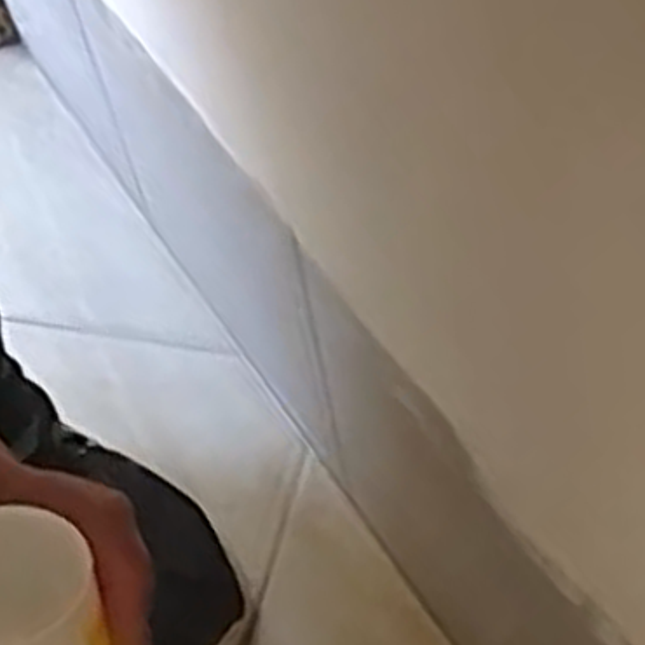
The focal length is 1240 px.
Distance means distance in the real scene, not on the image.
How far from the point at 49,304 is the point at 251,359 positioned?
22.7 centimetres

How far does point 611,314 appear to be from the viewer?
365 millimetres

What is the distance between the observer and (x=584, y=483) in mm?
444

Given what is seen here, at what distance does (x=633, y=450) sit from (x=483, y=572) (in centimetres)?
25.8

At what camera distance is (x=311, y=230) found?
0.633m

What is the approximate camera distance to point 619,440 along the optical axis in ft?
1.299

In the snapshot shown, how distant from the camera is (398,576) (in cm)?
85.8

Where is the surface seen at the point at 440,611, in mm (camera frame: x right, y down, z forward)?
(80, 197, 828)

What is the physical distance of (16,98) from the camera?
124.2 cm

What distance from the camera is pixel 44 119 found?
1.203 m

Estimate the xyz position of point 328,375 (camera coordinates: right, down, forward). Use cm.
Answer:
(0.4, 3.2, 73.4)

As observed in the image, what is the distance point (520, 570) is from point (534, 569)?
0.017 metres

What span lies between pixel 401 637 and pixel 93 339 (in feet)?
1.212

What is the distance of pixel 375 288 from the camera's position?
581mm

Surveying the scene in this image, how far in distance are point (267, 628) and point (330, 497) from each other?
10.6 cm

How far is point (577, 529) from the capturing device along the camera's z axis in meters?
0.476

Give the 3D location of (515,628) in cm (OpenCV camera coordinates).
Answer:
(10.1, 16.1, 63.3)
